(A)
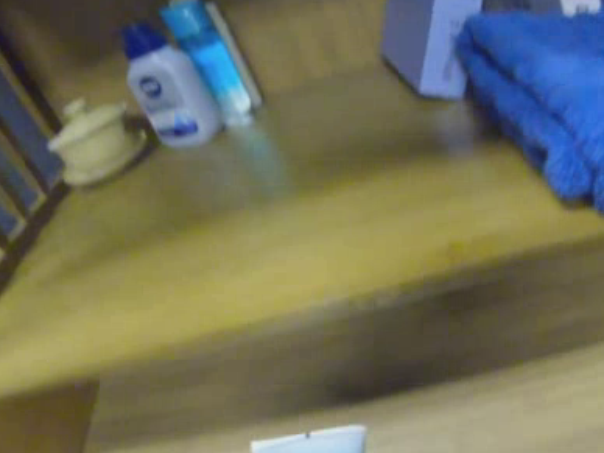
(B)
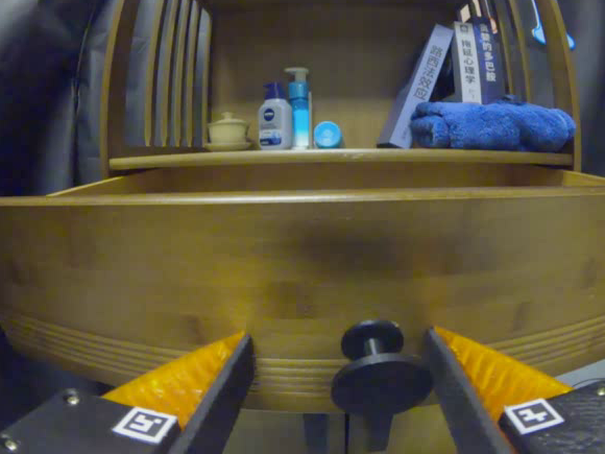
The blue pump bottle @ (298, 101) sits 0.561 m from the camera.
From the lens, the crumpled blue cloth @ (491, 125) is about 0.287 m away.
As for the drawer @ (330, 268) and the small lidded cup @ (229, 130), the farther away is the small lidded cup.
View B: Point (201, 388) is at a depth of 0.102 m.
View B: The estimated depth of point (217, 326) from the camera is 0.145 m.
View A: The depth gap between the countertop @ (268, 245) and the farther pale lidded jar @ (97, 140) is 0.156 m.
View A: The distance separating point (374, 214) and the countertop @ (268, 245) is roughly 0.057 m.
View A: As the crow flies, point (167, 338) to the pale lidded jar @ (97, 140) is 0.271 m.
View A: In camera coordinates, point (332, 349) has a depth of 0.358 m.
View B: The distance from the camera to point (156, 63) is 0.399 m.
